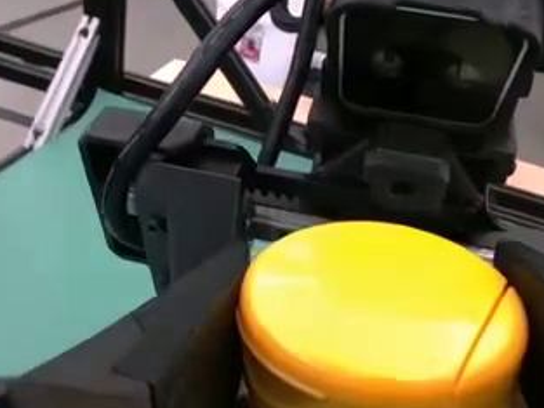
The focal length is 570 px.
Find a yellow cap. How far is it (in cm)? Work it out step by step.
Position in the image: (384, 315)
Endpoints: (240, 327), (518, 361)
Span in the image = sqrt((518 - 240)^2 + (361 - 327)^2) = 280 px
Physical span: about 4.2 cm
Distance from the camera = focal length * physical span / span in the image = 570 * 4.2 / 280 = 8.6 cm
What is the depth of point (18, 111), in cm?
211.4
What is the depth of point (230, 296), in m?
0.085
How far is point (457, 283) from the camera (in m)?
0.094
